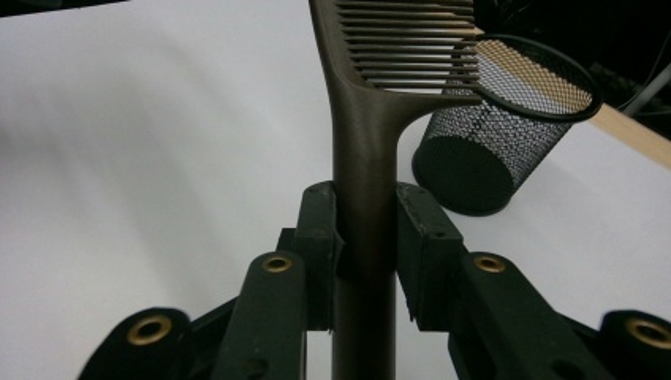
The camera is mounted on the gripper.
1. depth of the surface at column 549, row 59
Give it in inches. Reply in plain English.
The surface at column 549, row 59 sits 8.9 in from the camera.
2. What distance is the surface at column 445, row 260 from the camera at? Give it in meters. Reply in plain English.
The surface at column 445, row 260 sits 0.067 m from the camera.
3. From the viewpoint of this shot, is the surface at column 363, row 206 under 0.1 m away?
Yes.
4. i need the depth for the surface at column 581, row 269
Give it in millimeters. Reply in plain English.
Along the camera's viewing axis, the surface at column 581, row 269 is 237 mm out.
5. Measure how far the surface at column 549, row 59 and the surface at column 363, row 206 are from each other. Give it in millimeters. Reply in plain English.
The distance of the surface at column 549, row 59 from the surface at column 363, row 206 is about 220 mm.
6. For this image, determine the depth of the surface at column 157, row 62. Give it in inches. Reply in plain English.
The distance between the lens and the surface at column 157, row 62 is 13.0 in.
